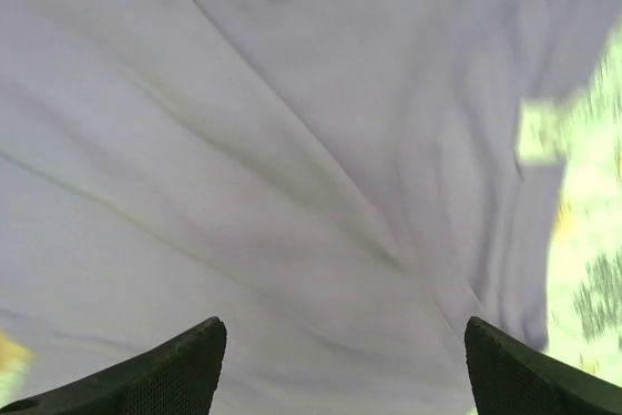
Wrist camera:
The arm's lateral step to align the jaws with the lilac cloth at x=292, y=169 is 3 cm left.
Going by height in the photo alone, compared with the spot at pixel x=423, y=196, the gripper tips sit lower.
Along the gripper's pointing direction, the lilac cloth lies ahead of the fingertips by 10 cm.
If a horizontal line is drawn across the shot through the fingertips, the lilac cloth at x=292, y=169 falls above it.
